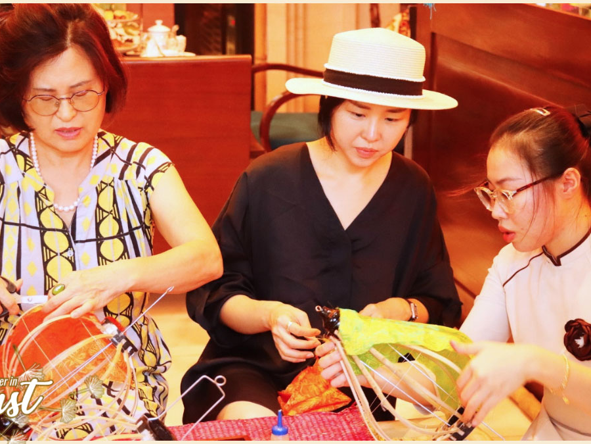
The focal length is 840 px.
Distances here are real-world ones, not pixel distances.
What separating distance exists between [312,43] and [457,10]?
126 inches

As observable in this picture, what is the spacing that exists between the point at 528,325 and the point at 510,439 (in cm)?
67

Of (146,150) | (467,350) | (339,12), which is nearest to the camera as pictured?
(467,350)

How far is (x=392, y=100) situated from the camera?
189 cm

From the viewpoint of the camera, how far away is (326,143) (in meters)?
2.16

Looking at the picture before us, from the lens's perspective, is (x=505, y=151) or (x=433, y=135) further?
(x=433, y=135)

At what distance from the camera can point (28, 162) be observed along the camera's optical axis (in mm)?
1947

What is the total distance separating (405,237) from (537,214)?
1.76 ft

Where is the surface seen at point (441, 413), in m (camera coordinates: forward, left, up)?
(1.64, -0.28, -0.37)

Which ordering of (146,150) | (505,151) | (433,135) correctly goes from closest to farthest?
(505,151), (146,150), (433,135)

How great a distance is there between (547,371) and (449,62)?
236 cm

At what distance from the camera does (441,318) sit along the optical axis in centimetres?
212

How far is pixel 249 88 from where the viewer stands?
12.6 feet

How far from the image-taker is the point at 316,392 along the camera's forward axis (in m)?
1.81

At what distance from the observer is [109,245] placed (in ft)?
6.38

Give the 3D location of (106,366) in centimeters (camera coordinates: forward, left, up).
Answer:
(152, 34, -26)

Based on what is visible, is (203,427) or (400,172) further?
(400,172)

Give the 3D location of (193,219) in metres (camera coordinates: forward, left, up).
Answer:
(1.94, 0.23, 0.01)

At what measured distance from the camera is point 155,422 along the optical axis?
134cm

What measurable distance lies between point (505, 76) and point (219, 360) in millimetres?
1651

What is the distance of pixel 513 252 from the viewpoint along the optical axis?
1856mm

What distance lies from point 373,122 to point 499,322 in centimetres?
53

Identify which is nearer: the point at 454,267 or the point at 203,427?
the point at 203,427
